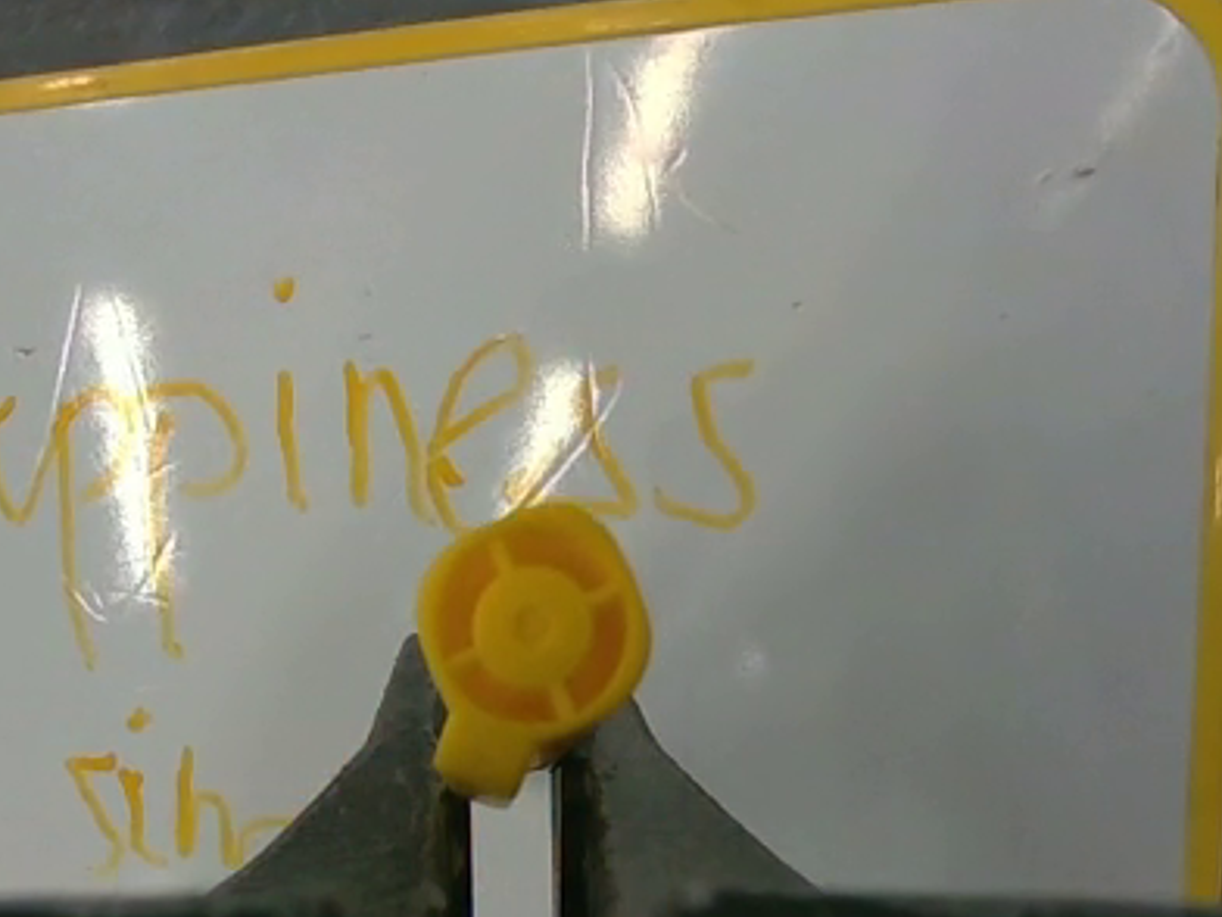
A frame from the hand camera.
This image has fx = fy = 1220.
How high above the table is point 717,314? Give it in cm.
Its height is 15.3 centimeters.
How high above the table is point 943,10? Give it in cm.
It's 17.9 centimeters up.
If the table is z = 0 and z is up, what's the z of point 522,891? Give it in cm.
It's 9.2 centimeters up.
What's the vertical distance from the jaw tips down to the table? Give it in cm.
The tips are 18.9 centimeters up.
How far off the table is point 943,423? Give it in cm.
Its height is 14.1 centimeters.
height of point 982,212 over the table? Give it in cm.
Its height is 16.0 centimeters.
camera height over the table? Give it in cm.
The camera is at 32.0 centimeters.
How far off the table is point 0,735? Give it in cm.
It's 12.8 centimeters up.
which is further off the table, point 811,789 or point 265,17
It's point 811,789.
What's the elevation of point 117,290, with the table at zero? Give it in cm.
Its height is 17.6 centimeters.
